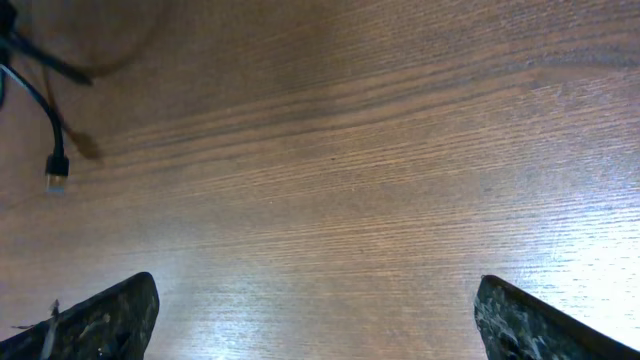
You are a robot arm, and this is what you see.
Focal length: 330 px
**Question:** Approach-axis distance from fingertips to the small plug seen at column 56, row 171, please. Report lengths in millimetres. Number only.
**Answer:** 203

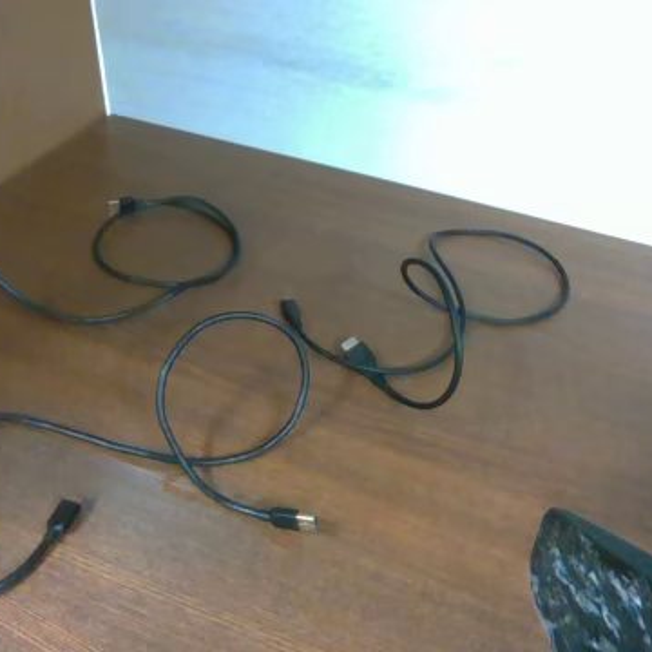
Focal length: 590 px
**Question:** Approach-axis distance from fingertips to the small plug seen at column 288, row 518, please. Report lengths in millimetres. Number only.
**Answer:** 230

